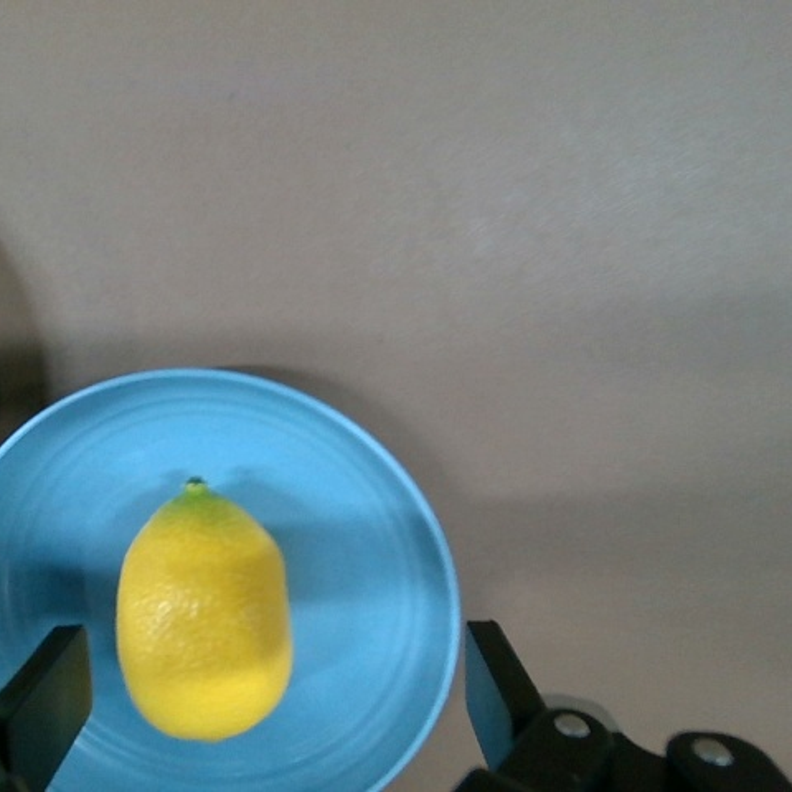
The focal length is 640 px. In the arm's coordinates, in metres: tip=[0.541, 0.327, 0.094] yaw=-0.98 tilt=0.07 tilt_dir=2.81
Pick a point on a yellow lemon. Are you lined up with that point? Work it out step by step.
Yellow lemon: at (203, 612)
Spot straight below the gripper: (302, 518)
Error right in the picture ~ -0.027 m
Error up in the picture ~ -0.014 m
Picture right, in the arm's axes = (cos(yaw), sin(yaw)) = (cos(-0.98), sin(-0.98)) = (0.557, -0.830)
Picture up, in the arm's axes = (-sin(yaw), cos(yaw)) = (0.830, 0.557)
Move = error right * picture right + error up * picture up = -0.027 * (0.557, -0.830) + (-0.014) * (0.830, 0.557) = (-0.027, 0.015) m
Target = tip + move = (0.541, 0.327) + (-0.027, 0.015) = (0.514, 0.342) m
Distance to move = sqrt((-0.027)**2 + 0.015**2) = 0.031 m
Lined up (within 0.02 m)? 0.031 >= 0.02, so no
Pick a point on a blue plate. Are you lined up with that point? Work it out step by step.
Blue plate: at (350, 528)
Spot straight below the gripper: (302, 518)
Error right in the picture ~ 0.018 m
Error up in the picture ~ -0.004 m
Picture right, in the arm's axes = (cos(yaw), sin(yaw)) = (cos(-0.98), sin(-0.98)) = (0.557, -0.830)
Picture up, in the arm's axes = (-sin(yaw), cos(yaw)) = (0.830, 0.557)
Move = error right * picture right + error up * picture up = 0.018 * (0.557, -0.830) + (-0.004) * (0.830, 0.557) = (0.007, -0.017) m
Target = tip + move = (0.541, 0.327) + (0.007, -0.017) = (0.548, 0.310) m
Distance to move = sqrt(0.007**2 + (-0.017)**2) = 0.018 m
Lined up (within 0.02 m)? 0.018 < 0.02, so yes
